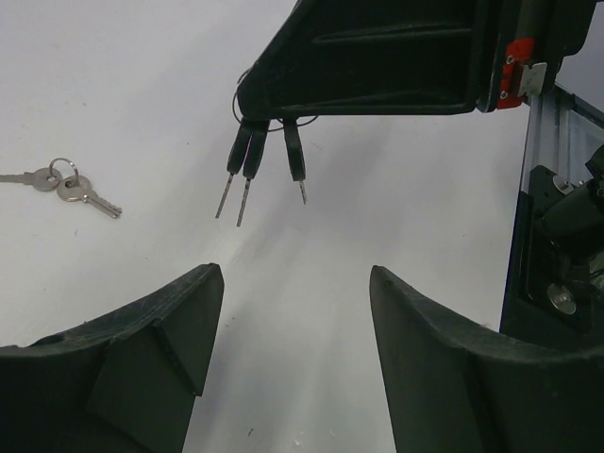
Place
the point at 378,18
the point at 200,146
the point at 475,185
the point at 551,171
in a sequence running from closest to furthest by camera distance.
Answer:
1. the point at 378,18
2. the point at 200,146
3. the point at 475,185
4. the point at 551,171

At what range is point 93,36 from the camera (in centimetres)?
32.7

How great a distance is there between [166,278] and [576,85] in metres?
0.622

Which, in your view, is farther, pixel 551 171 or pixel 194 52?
pixel 551 171

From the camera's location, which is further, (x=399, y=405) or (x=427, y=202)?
(x=427, y=202)

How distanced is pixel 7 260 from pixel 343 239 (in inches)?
8.74

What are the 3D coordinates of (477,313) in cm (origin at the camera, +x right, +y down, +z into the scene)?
(14.0, 6.8, 30.1)

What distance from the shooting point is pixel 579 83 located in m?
0.533

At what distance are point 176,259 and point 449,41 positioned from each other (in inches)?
7.97

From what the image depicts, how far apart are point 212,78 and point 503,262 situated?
0.322m

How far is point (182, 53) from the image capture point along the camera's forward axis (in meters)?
0.351

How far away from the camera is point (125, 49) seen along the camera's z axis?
331 mm

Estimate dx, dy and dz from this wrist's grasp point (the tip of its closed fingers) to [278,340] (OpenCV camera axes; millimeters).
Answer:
(-13, 55, 90)

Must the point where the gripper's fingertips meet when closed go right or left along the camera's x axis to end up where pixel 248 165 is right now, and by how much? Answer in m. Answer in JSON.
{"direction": "left", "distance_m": 0.018}

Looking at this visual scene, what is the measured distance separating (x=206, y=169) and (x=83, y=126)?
9.6cm

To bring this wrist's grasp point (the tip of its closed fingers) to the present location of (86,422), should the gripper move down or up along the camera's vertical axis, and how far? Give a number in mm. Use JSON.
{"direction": "down", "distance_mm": 17}

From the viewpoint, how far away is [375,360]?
0.829ft

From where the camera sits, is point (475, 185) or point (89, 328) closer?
point (89, 328)

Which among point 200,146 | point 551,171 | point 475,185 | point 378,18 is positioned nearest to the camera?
point 378,18

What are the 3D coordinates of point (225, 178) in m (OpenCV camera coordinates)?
(-0.064, -0.040, 0.292)

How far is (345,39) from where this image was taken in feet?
0.386

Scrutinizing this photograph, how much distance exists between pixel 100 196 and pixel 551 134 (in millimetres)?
551

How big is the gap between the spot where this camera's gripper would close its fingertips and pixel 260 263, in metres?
0.117

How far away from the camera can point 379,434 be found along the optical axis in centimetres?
22.9

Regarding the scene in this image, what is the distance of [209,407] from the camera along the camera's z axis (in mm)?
207

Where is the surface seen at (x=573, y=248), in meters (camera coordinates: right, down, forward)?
(0.253, 0.018, 0.346)

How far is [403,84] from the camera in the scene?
4.85 inches
